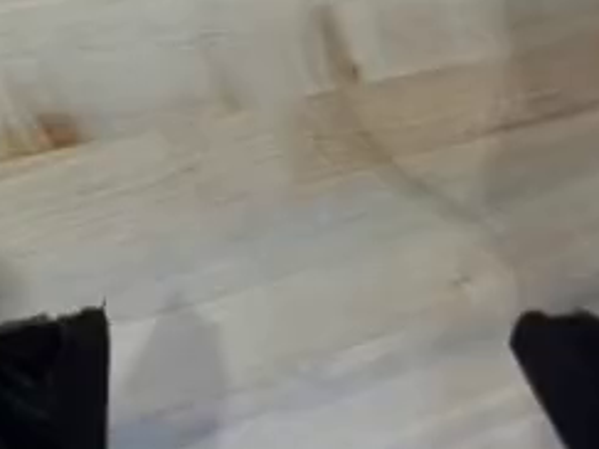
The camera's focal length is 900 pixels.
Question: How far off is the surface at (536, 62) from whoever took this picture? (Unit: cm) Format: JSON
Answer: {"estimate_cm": 58}

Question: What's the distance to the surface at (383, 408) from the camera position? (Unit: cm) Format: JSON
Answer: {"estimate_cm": 50}

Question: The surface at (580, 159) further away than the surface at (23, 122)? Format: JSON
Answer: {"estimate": true}

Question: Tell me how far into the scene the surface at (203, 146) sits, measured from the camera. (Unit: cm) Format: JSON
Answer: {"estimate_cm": 47}

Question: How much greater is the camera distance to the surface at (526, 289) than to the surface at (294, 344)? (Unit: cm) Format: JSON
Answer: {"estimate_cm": 8}

